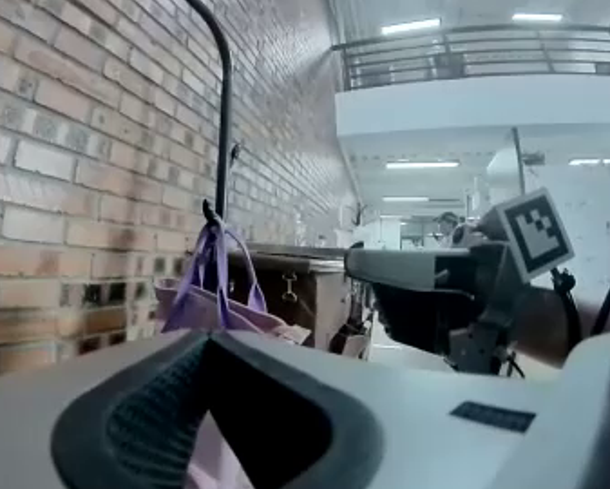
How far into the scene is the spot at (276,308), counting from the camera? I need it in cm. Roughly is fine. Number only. 68
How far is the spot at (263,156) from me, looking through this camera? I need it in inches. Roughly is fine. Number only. 51
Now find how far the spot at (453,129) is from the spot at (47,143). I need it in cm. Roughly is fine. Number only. 447
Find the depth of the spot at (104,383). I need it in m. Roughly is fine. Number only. 0.06
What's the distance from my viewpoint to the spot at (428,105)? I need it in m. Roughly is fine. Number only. 3.67
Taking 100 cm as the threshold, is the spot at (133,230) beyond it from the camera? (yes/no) No
